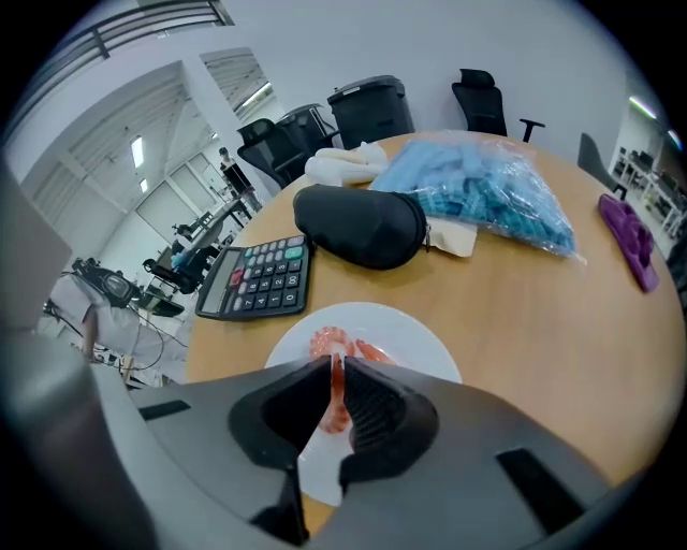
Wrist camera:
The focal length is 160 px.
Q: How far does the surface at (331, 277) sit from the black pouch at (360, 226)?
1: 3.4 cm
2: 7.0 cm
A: 2
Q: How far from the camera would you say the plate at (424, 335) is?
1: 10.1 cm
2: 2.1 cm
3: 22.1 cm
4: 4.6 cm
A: 1
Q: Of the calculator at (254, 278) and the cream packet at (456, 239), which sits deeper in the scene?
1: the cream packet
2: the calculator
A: 2
